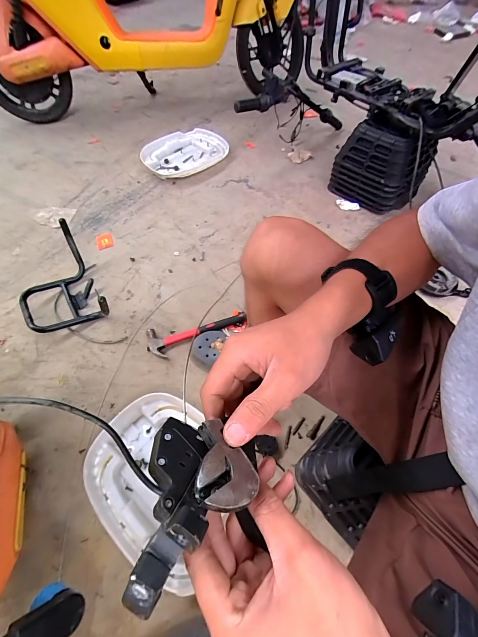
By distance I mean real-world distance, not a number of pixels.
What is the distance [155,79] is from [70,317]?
1442 millimetres

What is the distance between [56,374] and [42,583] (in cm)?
42.3

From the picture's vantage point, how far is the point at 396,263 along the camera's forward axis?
282 millimetres

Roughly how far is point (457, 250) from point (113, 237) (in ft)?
3.288

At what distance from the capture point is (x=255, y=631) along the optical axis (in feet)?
0.463

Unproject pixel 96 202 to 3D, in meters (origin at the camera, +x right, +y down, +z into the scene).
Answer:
(-0.546, -0.443, 1.100)

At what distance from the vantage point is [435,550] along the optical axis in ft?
0.991

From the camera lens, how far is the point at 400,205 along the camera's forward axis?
3.372 feet

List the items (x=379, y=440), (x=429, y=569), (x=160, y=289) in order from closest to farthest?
(x=429, y=569) → (x=379, y=440) → (x=160, y=289)

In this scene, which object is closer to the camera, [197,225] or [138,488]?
[138,488]

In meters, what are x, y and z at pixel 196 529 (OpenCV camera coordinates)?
(-0.021, 0.106, 0.142)

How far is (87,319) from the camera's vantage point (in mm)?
816

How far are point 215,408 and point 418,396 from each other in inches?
10.26

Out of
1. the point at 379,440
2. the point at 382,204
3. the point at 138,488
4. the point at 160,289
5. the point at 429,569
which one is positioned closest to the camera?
the point at 429,569

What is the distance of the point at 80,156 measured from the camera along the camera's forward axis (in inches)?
49.78

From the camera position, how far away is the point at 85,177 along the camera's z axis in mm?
1175

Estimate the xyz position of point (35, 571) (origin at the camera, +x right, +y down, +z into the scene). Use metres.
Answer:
(-0.388, 0.481, 0.541)

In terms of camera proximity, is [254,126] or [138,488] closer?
[138,488]

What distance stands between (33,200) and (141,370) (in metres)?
0.869

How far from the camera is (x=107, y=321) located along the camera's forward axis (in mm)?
823

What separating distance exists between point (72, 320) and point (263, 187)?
85.4 centimetres

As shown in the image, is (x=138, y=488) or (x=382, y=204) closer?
(x=138, y=488)

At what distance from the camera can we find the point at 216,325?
79.5cm
